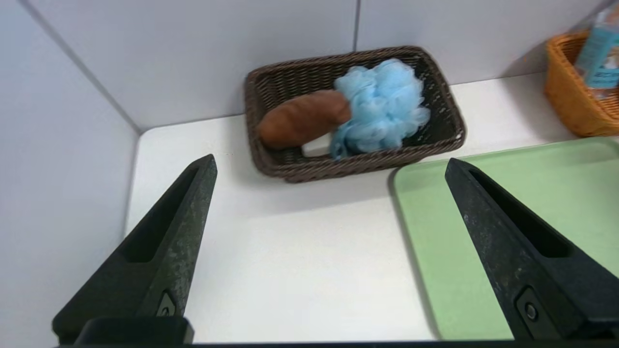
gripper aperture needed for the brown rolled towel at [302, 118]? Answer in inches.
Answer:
2.6 in.
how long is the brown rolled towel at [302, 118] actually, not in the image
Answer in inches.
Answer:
5.2 in.
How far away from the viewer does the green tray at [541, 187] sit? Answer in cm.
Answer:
48.0 cm.
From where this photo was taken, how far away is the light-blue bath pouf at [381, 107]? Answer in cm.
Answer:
44.2 cm.
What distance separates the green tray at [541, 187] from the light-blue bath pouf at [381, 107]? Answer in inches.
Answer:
11.3 in.
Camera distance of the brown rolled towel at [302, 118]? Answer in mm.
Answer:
432 mm.
